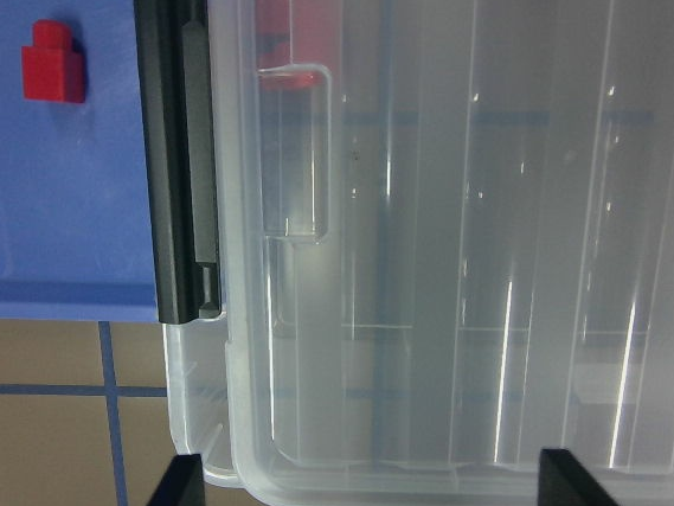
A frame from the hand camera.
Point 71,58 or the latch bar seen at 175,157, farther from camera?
Farther: point 71,58
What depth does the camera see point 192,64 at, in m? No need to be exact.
The camera is 0.26 m from point 192,64.
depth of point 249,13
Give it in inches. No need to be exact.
10 in or so.
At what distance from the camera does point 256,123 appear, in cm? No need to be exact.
27 cm, roughly.
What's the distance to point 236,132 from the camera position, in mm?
Roughly 264 mm from the viewpoint.
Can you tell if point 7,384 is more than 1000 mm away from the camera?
no
